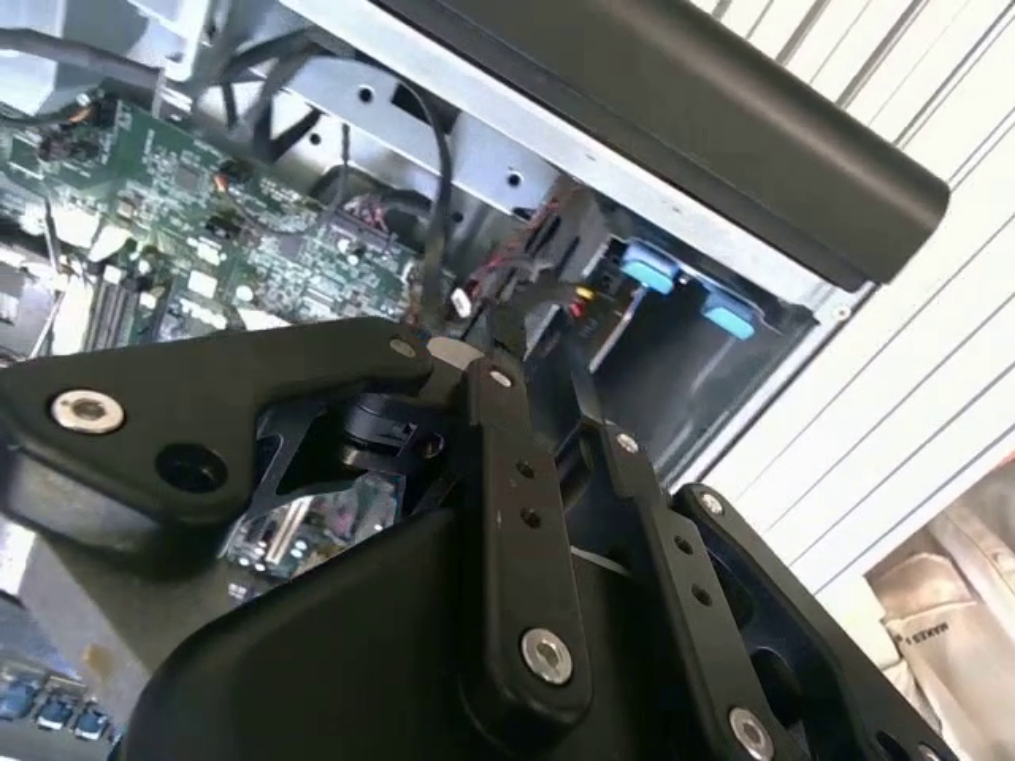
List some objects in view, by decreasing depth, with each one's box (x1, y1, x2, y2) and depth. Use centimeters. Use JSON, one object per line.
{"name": "beige fabric bag", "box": [871, 553, 1015, 761], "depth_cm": 56.2}
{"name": "green circuit board", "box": [0, 100, 414, 349], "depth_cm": 33.6}
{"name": "black cable", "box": [43, 193, 62, 274], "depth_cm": 32.8}
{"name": "black cable", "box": [308, 165, 343, 200], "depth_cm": 32.4}
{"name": "black cable", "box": [377, 190, 433, 219], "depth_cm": 31.3}
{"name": "black cable", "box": [0, 103, 92, 128], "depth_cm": 29.7}
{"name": "black cable", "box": [401, 81, 452, 333], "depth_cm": 24.5}
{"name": "black cable", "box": [213, 29, 309, 84], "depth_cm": 20.1}
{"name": "black cable", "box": [509, 279, 612, 314], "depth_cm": 19.6}
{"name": "black cable", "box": [0, 29, 160, 90], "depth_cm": 18.3}

